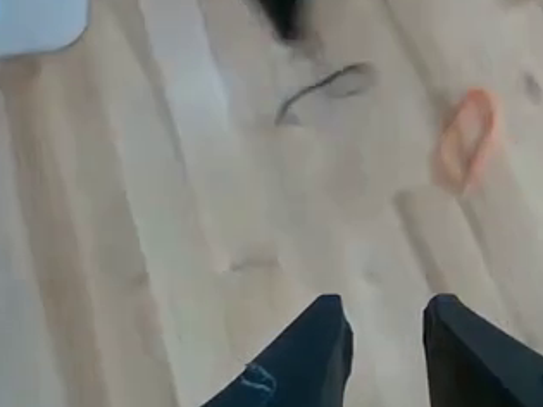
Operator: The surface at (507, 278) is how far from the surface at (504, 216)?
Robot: About 43 mm
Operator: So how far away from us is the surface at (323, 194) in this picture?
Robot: About 398 mm
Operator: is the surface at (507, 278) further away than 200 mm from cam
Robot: Yes
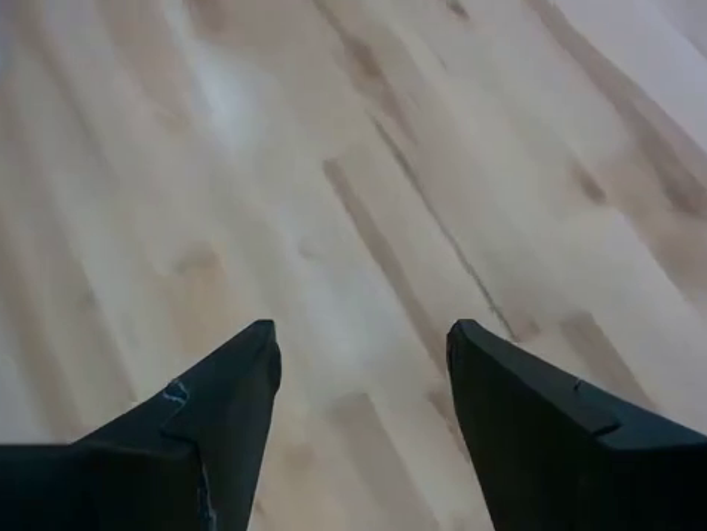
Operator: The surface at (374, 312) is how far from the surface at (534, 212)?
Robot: About 109 mm
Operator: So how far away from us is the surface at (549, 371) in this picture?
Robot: About 82 mm
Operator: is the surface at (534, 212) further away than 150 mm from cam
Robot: Yes
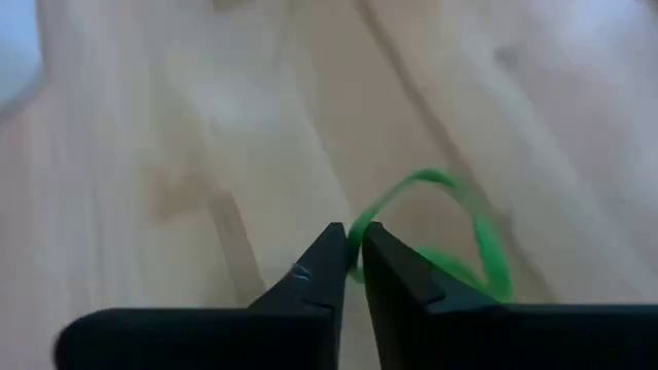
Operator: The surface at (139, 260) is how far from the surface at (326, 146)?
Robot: About 94 mm
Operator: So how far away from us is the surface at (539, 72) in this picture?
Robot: About 148 mm
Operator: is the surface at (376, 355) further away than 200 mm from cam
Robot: No
